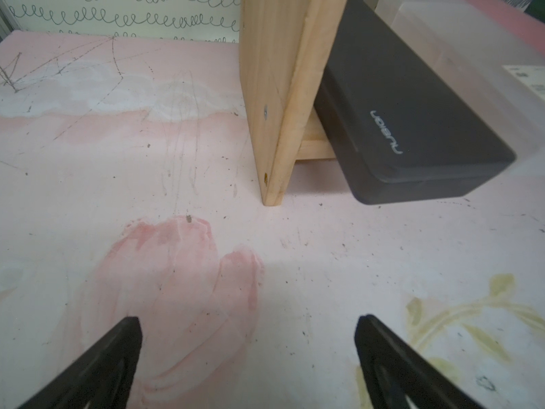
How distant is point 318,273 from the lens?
0.166m

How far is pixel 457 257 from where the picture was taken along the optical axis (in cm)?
19.3

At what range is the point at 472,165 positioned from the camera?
4.42 inches

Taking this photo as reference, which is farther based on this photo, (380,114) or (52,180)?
(52,180)

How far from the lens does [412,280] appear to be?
0.577ft

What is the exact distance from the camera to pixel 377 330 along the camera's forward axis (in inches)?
3.50

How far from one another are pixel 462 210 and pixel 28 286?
1.096ft

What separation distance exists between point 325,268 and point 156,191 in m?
0.143

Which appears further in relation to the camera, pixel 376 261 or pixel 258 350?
pixel 376 261

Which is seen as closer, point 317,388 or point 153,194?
point 317,388

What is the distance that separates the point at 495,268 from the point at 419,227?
55 millimetres

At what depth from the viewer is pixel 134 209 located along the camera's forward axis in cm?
16.8

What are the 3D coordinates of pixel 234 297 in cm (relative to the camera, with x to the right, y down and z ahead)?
(-2.5, 5.6, 14.8)

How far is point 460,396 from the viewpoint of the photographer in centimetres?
6.5

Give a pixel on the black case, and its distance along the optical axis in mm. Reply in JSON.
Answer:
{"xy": [421, 123], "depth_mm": 120}

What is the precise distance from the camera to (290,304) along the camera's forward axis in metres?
0.152

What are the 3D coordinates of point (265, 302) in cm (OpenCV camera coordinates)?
(-0.6, 5.9, 15.0)

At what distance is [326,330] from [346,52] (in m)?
0.163
